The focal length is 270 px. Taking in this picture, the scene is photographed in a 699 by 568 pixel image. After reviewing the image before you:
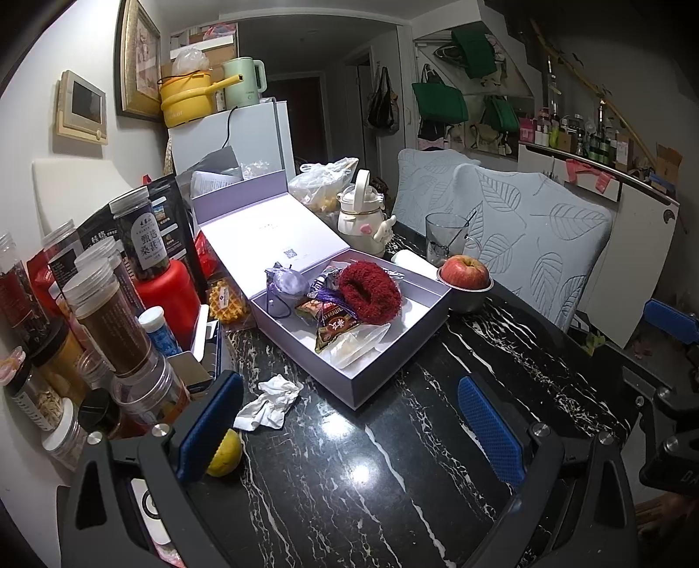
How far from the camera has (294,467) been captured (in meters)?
0.237

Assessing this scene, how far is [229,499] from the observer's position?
0.653 feet

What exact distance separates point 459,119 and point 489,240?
1.682 metres

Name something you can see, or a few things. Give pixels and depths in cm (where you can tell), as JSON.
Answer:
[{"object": "crumpled white tissue", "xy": [268, 401], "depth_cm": 29.3}, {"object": "fuzzy red scrunchie", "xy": [369, 292], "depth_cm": 36.6}, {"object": "clear bag", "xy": [356, 345]}, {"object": "glass mug", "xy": [445, 238]}, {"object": "lemon", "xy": [225, 454], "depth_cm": 21.2}, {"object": "open lilac gift box", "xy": [388, 345]}]

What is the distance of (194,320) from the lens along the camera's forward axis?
0.333 meters

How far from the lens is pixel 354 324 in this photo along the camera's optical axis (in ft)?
1.240

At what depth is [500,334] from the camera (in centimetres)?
36.8

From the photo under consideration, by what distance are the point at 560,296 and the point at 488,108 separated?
7.572 ft

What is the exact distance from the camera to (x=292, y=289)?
0.383 m

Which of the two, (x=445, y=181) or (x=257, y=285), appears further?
(x=445, y=181)

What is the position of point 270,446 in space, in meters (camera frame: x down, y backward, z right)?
(0.169, -0.257, -0.087)

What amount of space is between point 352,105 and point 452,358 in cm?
341.6

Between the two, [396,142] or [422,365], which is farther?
[396,142]

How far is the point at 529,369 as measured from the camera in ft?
0.995

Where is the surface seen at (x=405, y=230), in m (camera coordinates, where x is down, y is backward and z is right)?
(-0.183, -0.728, 0.161)

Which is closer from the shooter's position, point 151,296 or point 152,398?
point 152,398

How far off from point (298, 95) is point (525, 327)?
4005 millimetres

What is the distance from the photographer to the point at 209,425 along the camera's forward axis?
75 millimetres
